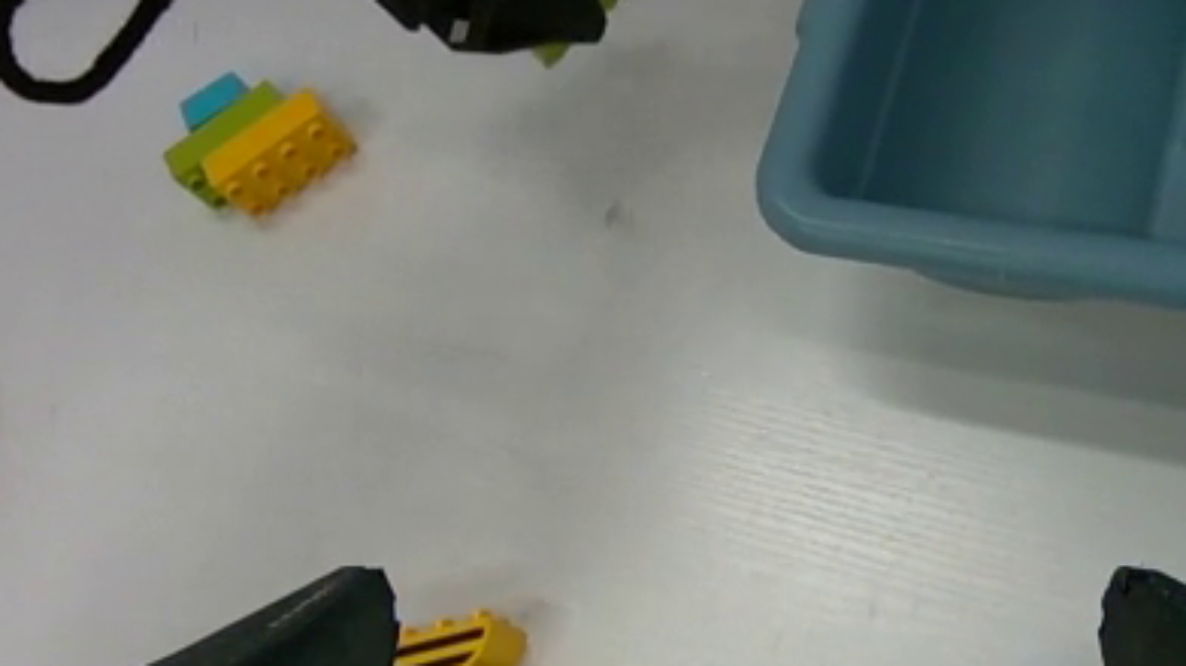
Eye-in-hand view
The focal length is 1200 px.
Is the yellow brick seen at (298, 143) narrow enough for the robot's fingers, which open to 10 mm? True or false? false
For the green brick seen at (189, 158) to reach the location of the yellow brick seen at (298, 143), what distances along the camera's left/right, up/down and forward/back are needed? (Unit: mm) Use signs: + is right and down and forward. 54, -6, -4
